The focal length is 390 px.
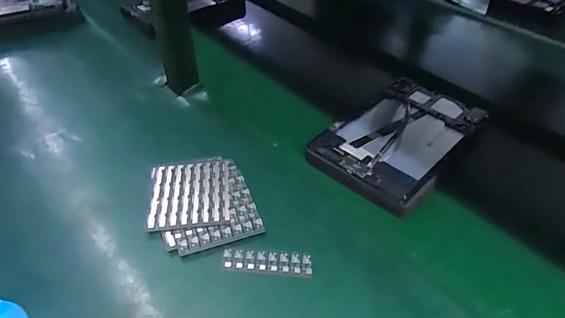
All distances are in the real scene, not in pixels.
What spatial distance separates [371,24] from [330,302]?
2.681ft

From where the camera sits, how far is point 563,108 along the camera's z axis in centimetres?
80.5

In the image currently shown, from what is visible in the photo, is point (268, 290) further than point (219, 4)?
No

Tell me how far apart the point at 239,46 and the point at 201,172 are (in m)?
0.515

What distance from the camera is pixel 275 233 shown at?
448mm

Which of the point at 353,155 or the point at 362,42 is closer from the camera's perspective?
the point at 353,155

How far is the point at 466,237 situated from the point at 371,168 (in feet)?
0.439

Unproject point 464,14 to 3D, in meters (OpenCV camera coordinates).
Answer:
(0.418, -0.333, 0.900)

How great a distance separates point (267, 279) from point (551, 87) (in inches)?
30.23

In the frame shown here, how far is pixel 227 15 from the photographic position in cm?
87.3

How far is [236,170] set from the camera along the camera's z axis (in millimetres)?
508

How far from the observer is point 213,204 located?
18.23 inches

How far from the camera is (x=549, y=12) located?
0.819m

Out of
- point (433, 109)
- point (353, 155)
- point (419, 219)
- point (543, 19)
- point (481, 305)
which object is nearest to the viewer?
point (481, 305)

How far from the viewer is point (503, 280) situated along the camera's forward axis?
40.8 centimetres

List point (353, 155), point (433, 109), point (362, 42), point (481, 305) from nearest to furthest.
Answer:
point (481, 305), point (353, 155), point (433, 109), point (362, 42)

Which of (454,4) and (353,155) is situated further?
(454,4)

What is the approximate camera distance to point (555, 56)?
82.0 cm

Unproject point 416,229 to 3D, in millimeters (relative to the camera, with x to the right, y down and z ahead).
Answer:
(152, 79, 442)

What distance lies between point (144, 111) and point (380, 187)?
1.326 ft

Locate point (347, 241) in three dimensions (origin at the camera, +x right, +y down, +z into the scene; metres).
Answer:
(0.072, 0.091, 0.433)

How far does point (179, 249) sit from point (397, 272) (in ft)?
0.757

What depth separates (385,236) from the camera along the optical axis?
1.425 ft
